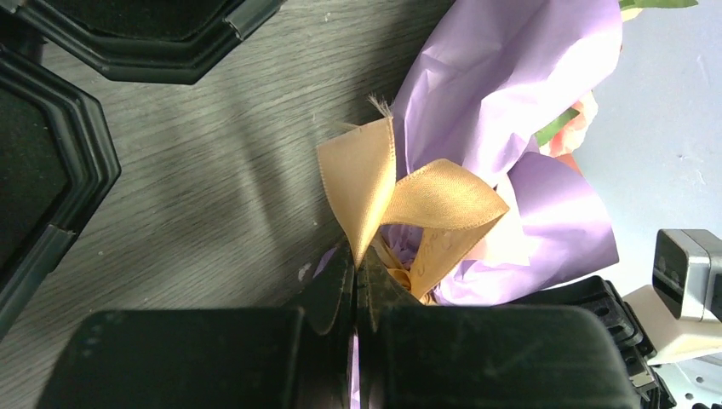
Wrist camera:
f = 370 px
Check if the tan satin ribbon at x=375, y=184 is closer to camera than the spot at x=500, y=286. Answer in JSON.
=> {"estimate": true}
What distance separates the spot at x=112, y=29 from the camera, in inches? Answer in JSON.
=> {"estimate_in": 2.7}
What's the camera's distance to the spot at x=103, y=231, in inches? Answer in JSON.
=> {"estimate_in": 5.0}
camera to the spot at x=168, y=225 distance pls
(in inches) Answer in JSON.
=> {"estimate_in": 5.6}
From the tan satin ribbon at x=375, y=184, how far is the spot at x=670, y=317, in inches? Answer in JSON.
=> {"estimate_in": 8.0}
what depth is the spot at x=437, y=296 at
(in inches) Answer in JSON.
=> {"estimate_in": 8.7}
